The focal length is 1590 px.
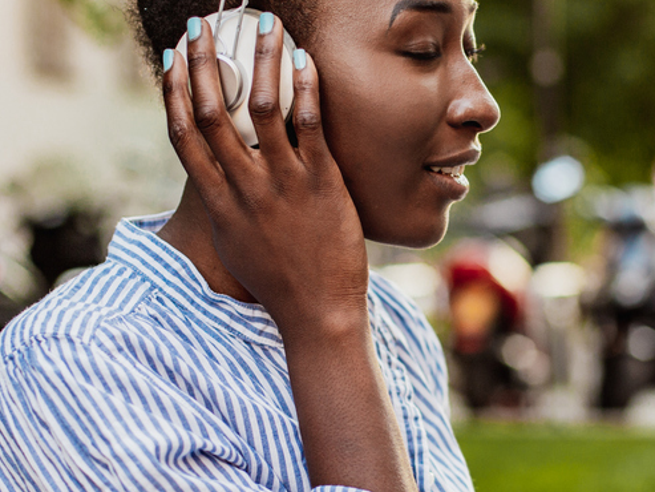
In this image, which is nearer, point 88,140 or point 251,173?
point 251,173

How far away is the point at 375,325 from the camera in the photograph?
1698 mm

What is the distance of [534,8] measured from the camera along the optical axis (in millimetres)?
17597

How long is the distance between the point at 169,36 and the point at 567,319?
1077 centimetres

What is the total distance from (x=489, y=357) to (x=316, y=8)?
8.89 m

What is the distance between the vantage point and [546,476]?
7310 millimetres

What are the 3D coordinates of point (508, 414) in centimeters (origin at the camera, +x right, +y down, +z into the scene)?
(119, 111, 1039)

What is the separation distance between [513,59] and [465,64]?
19712 millimetres

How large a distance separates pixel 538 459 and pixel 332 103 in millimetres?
6809

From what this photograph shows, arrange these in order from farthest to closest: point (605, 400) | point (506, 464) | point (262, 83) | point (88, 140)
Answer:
1. point (88, 140)
2. point (605, 400)
3. point (506, 464)
4. point (262, 83)

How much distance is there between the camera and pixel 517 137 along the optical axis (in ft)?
76.6

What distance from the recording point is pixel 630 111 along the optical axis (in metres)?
21.6

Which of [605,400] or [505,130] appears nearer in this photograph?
[605,400]

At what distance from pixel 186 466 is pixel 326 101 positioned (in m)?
0.36

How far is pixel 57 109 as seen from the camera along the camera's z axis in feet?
72.1

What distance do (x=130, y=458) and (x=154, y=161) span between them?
1471cm

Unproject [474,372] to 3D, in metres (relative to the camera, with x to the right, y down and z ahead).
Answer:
(0.95, 0.82, 10.22)

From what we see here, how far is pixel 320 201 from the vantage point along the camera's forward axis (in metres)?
1.31

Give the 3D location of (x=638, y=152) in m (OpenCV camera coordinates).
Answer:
(4.46, -1.35, 22.57)

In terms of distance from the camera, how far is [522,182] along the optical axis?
24553 mm

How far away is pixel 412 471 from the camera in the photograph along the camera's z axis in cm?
143

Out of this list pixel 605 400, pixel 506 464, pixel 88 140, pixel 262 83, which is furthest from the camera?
pixel 88 140

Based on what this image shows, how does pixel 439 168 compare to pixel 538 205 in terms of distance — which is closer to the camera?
pixel 439 168
